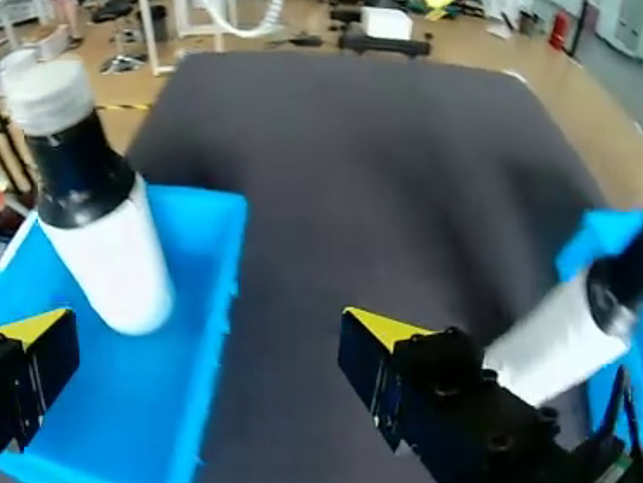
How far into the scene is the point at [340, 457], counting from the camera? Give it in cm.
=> 22.0 cm
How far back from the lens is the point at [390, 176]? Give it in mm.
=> 399 mm
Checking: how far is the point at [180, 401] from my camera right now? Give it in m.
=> 0.223 m
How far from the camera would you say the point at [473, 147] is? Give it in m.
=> 0.450 m
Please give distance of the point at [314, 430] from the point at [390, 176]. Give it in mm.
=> 273 mm
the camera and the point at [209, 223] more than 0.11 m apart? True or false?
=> true
